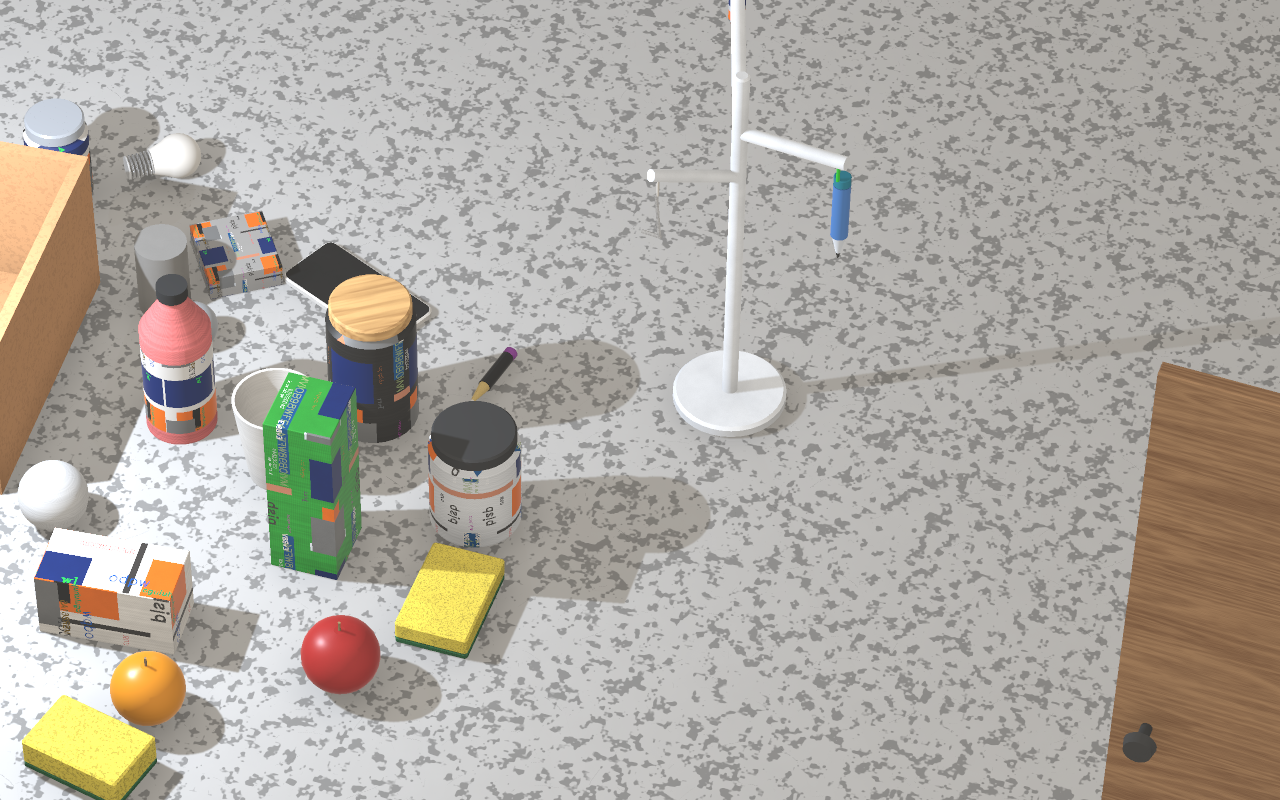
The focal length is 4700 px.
Query: i need the depth for the marker at (x=495, y=372)
Result: Approximately 4.58 m.
Query: Guess how far the box at (x=312, y=475) is from the lens.
Result: Approximately 4.31 m.
Query: If you measured straight from the marker at (x=495, y=372) to the jar at (x=474, y=474) with a ruler, what would you get?
Result: Approximately 0.24 m.
Query: What's the depth to pixel (x=878, y=77)?
Result: Approximately 4.91 m.
Query: How far into the scene is the jar at (x=474, y=474), counting from the camera?
Result: Approximately 4.36 m.
Query: What's the distance from my viewpoint to pixel (x=95, y=636)?
Result: Approximately 4.35 m.
Query: Between the box at (x=312, y=475) and pixel (x=1086, y=398), what's the distance?
Result: Approximately 0.79 m.
